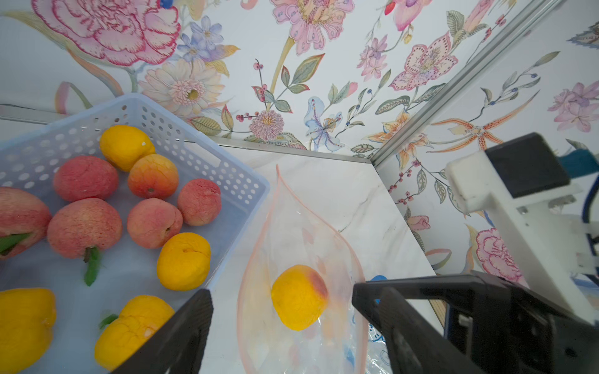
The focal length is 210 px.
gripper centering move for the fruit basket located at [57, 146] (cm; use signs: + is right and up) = [-29.2, 1.0]
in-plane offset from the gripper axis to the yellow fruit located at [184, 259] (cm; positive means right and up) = [-13.4, -10.2]
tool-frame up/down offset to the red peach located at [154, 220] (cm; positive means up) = -6.8
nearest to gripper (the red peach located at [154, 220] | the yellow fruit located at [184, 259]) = yellow fruit
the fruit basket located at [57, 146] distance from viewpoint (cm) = 25.5
